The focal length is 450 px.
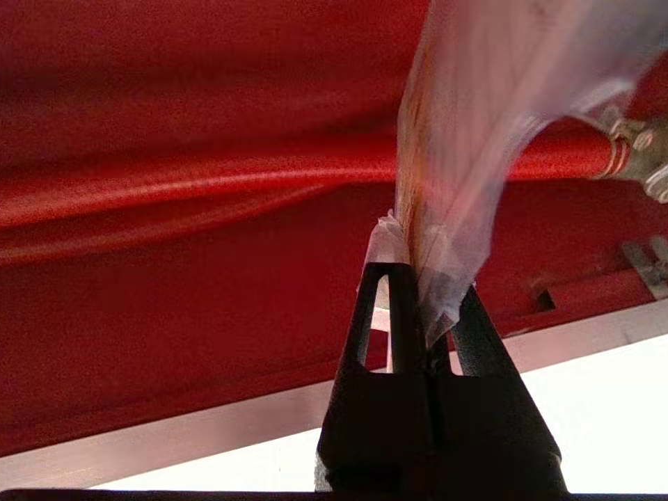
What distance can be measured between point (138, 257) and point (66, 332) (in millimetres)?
52

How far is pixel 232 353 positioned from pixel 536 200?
0.239m

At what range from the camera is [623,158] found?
236 millimetres

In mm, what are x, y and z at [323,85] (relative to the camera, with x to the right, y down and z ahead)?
(-5, -81, 227)

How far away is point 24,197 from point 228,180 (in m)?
0.081

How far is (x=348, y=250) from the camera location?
0.923ft

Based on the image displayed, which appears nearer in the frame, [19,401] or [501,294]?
[19,401]

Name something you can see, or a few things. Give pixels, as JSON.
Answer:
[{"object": "card", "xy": [481, 139]}]

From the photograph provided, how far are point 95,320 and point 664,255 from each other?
1.227 feet

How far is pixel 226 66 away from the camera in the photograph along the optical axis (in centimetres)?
20.9

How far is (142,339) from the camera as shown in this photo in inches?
9.72

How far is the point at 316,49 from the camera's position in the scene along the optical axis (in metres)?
0.213

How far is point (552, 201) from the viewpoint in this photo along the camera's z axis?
0.330m

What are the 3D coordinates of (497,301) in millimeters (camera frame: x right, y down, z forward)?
(107, 34, 291)

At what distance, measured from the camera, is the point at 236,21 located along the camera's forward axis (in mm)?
197

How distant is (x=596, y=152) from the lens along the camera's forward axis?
0.769ft
